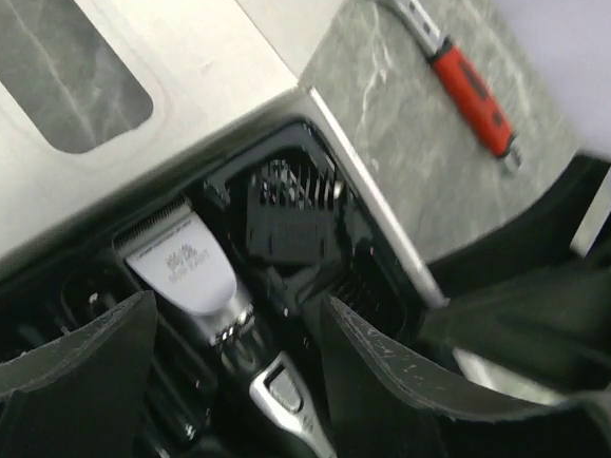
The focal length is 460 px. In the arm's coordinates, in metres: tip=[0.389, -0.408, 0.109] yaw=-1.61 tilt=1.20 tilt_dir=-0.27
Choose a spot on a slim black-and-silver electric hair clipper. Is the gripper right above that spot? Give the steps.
Slim black-and-silver electric hair clipper: at (190, 273)
Where the gripper would land: (185, 316)
Gap right in the image ≈ 0.002 m
Gap up in the image ≈ 0.018 m
Image right, in the arm's axes = (cos(yaw), sin(yaw)) = (cos(-1.61), sin(-1.61)) = (-0.039, -0.999)
Image up, in the arm's axes = (-sin(yaw), cos(yaw)) = (0.999, -0.039)
Move = gap right × image right + gap up × image up = 0.002 × (-0.039, -0.999) + 0.018 × (0.999, -0.039) = (0.018, -0.003) m
New position = tip + move = (0.389, -0.408) + (0.018, -0.003) = (0.407, -0.411) m
Distance to move = √(0.018² + (-0.003)²) = 0.018 m
Lined up (within 0.02 m)? 0.018 < 0.02, so yes
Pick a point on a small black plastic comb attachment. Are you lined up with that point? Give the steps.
Small black plastic comb attachment: at (290, 218)
Where the gripper would land: (185, 316)
Gap right in the image ≈ 0.047 m
Gap up in the image ≈ 0.048 m
Image right, in the arm's axes = (cos(yaw), sin(yaw)) = (cos(-1.61), sin(-1.61)) = (-0.039, -0.999)
Image up, in the arm's axes = (-sin(yaw), cos(yaw)) = (0.999, -0.039)
Move = gap right × image right + gap up × image up = 0.047 × (-0.039, -0.999) + 0.048 × (0.999, -0.039) = (0.046, -0.049) m
New position = tip + move = (0.389, -0.408) + (0.046, -0.049) = (0.435, -0.457) m
Distance to move = √(0.046² + (-0.049)²) = 0.067 m
Lined up (within 0.02 m)? 0.067 ≥ 0.02, so no
